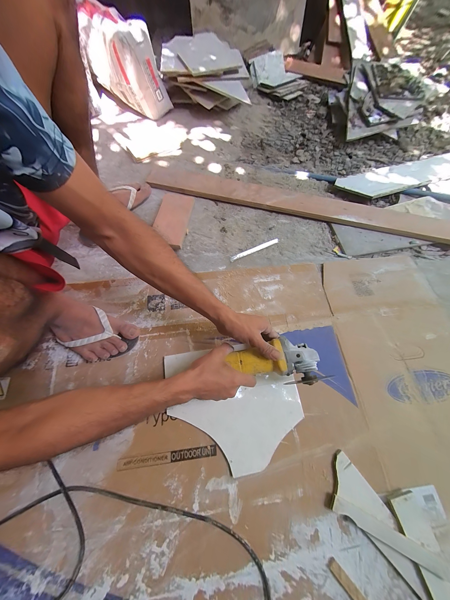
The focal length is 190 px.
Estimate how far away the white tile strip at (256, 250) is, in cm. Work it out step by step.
Edges: (230, 259), (279, 240)
True size ~ 17.0 cm
Size in the image = sqrt((279 - 230)**2 + (259 - 240)**2) = 53 px
Distance = focal length * true size / size in the image = 190 * 17.0 / 53 = 60.9 cm
